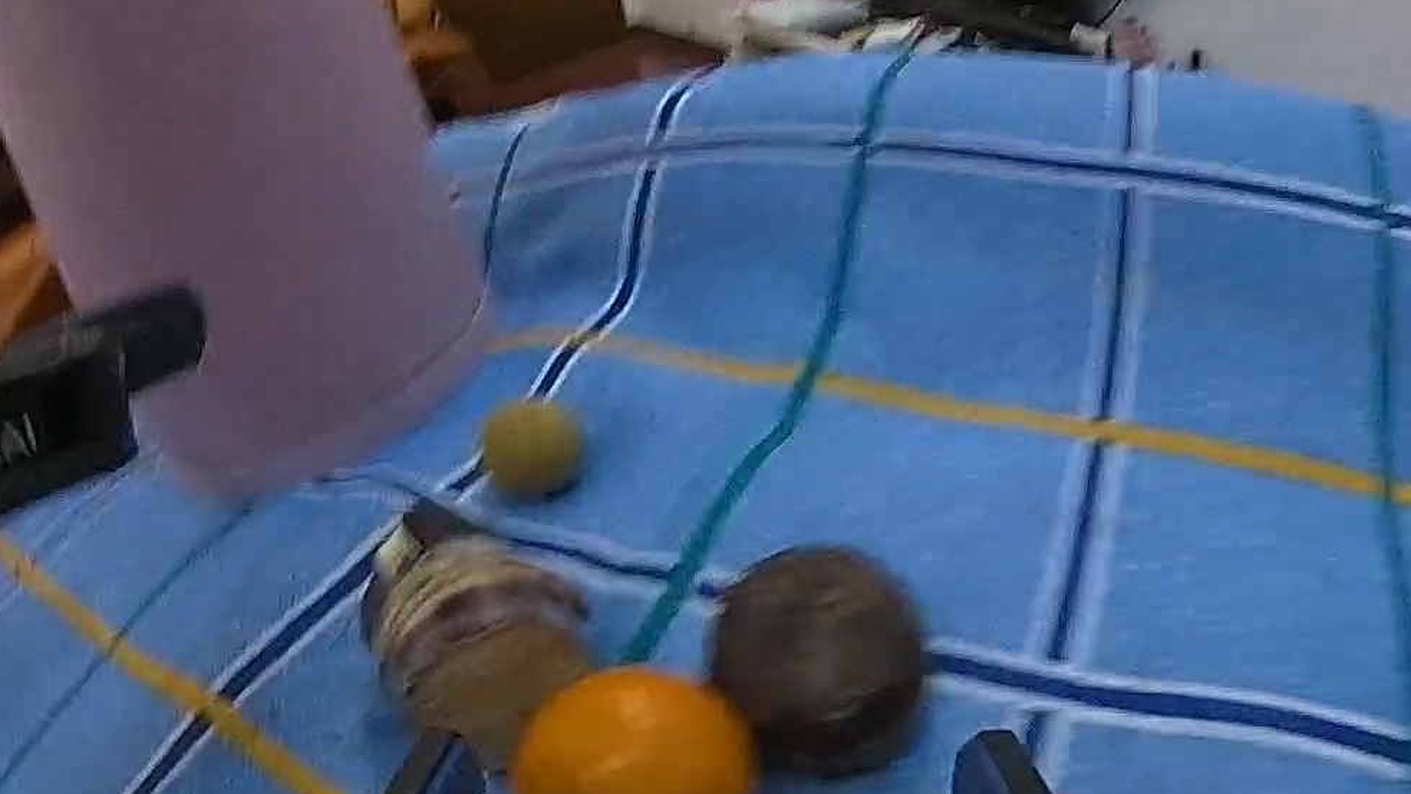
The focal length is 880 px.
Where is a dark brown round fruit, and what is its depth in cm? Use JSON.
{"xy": [818, 659], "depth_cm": 14.6}
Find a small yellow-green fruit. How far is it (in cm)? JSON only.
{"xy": [530, 445], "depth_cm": 21.7}
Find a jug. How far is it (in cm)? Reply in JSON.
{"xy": [200, 99], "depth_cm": 18.4}
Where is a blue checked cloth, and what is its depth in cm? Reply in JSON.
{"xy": [1203, 562], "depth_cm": 16.9}
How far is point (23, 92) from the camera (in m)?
0.171
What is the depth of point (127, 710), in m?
0.186
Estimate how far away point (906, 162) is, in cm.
24.5
